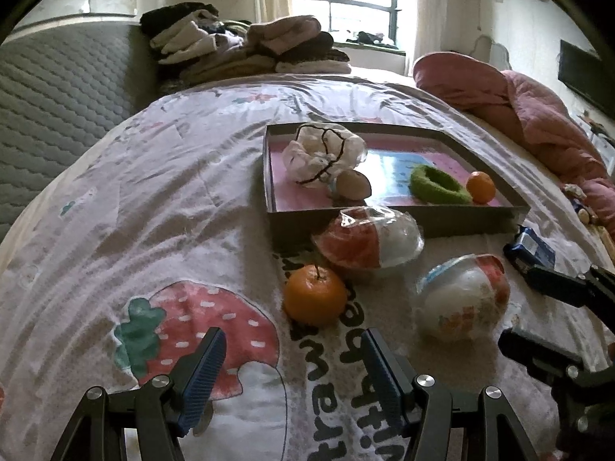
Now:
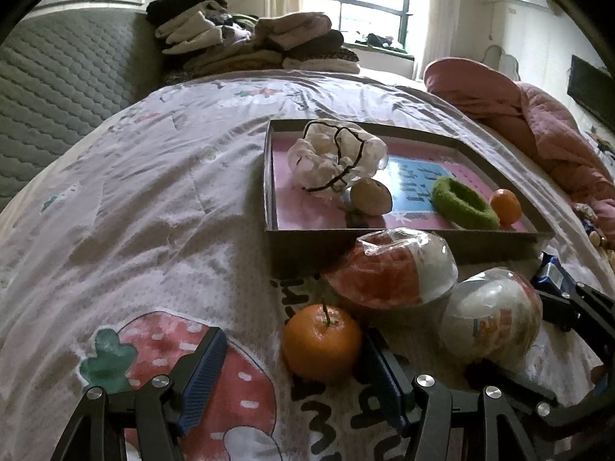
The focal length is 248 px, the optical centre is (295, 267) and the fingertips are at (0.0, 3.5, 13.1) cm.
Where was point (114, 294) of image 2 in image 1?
[142, 273]
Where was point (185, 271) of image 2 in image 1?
[201, 252]
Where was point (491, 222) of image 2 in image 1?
[461, 199]
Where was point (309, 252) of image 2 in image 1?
[302, 230]
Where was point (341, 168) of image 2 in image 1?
[326, 162]
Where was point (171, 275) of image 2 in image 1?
[190, 255]
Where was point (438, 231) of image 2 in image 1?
[411, 207]
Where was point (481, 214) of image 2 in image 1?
[452, 193]
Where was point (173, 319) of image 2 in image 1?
[195, 285]
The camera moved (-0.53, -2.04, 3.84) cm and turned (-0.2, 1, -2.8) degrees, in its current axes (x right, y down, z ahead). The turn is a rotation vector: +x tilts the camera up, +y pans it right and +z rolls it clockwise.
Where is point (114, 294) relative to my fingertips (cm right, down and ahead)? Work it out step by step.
In image 1: (142, 273)
Lens distortion: too large to triangulate
Estimated depth ~ 13.6 cm
Right of the camera ~ -12.5 cm
Down from the camera ~ 1.9 cm
Offset = (right, down, depth) - fingertips = (-12.5, 1.9, 13.6) - (0.0, 3.5, 13.1) = (-12.5, -1.6, 0.5) cm
Between the fingers? no
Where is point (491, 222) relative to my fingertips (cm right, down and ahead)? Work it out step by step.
In image 1: (461, 199)
Lens distortion: too large to triangulate
Estimated depth ~ 16.1 cm
Right of the camera ~ 16.8 cm
Down from the camera ~ -3.9 cm
Offset = (right, down, depth) - fingertips = (16.8, -3.9, 16.1) - (0.0, 3.5, 13.1) = (16.8, -7.4, 3.0) cm
Between the fingers? no
